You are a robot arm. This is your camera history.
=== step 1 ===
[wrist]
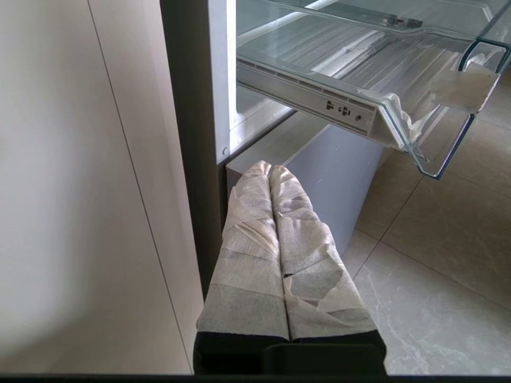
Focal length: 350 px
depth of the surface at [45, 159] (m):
0.26
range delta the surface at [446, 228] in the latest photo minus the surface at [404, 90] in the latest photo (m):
0.94
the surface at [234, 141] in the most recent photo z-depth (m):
0.44
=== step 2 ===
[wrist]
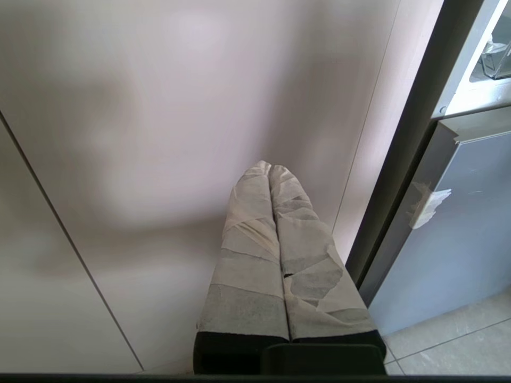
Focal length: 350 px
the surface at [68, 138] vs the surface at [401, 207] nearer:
surface at [68, 138]
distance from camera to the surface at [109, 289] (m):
0.55
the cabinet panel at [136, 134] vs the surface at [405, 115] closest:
cabinet panel at [136, 134]
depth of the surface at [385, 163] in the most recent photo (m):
0.64
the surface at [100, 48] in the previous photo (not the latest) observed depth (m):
0.26
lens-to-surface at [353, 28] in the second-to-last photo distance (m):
0.64
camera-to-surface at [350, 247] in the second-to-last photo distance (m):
1.31
